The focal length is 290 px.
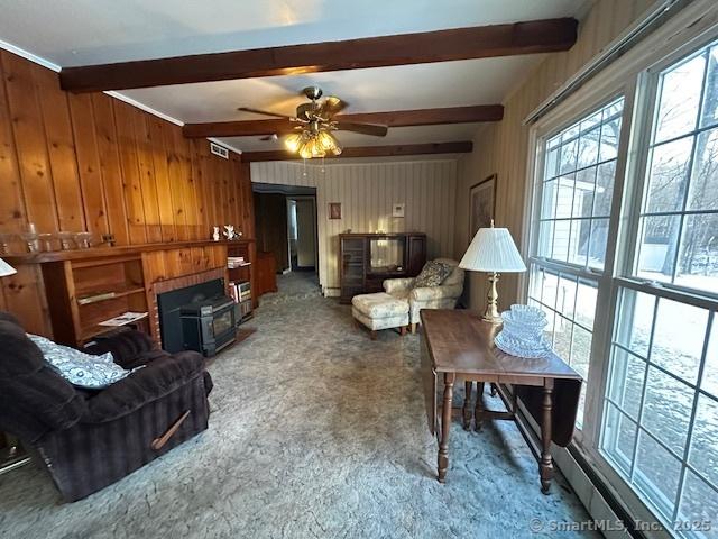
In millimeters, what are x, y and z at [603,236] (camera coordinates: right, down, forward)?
(1215, -165, 1449)

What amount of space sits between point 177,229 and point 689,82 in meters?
4.04

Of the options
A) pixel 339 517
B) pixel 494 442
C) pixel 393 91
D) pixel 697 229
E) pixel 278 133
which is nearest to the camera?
pixel 697 229

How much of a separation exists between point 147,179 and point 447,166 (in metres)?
4.38

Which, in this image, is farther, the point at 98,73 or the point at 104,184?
the point at 104,184

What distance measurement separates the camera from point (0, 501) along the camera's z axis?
1481 millimetres

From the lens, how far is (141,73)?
2.00 metres

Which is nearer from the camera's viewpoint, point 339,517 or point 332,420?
point 339,517

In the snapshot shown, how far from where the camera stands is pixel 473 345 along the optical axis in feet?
5.46

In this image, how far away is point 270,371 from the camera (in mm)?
2811

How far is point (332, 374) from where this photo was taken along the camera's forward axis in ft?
8.92

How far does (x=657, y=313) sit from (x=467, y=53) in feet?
5.35

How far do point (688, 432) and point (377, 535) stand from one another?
126 centimetres

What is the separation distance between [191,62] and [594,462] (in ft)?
10.7

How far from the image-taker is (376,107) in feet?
9.32

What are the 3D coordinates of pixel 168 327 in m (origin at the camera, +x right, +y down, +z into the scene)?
(-1.92, 0.58, 2.95)

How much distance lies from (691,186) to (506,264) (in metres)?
0.83

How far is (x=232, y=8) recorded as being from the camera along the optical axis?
1515 mm

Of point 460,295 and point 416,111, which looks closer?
point 416,111

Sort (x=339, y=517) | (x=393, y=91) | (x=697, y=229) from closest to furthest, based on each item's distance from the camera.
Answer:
(x=697, y=229), (x=339, y=517), (x=393, y=91)

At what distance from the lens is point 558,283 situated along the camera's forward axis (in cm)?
185

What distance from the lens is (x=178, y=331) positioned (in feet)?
10.1

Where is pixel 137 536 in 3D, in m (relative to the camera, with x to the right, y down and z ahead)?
(-0.99, 1.19, 1.30)
